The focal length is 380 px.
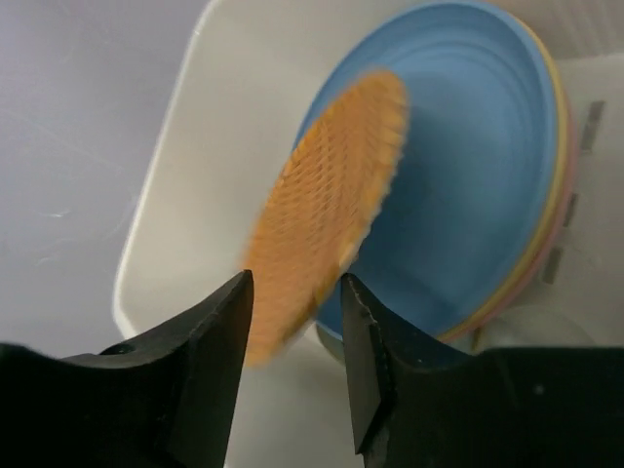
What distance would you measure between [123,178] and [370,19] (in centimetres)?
32.6

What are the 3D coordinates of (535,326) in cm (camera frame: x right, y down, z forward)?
(12.5, 4.8, 21.2)

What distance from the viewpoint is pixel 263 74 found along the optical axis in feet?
1.130

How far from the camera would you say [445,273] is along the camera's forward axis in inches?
6.85

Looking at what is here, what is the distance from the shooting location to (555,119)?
145mm

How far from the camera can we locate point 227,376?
101 millimetres

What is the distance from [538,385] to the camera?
0.104 feet

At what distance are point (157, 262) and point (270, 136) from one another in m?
0.158

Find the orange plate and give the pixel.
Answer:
(331, 195)

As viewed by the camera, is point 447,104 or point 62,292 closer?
point 447,104

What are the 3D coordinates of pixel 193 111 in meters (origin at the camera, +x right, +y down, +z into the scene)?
(-0.102, -0.110, 0.328)

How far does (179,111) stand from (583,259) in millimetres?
307

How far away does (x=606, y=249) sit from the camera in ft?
0.627

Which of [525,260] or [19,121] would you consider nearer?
[525,260]

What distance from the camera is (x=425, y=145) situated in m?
0.194

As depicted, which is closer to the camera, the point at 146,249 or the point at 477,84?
the point at 477,84

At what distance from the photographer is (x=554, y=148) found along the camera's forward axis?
0.143 m

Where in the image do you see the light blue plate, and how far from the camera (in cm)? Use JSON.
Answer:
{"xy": [477, 145], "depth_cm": 17.4}

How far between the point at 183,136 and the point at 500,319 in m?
0.280
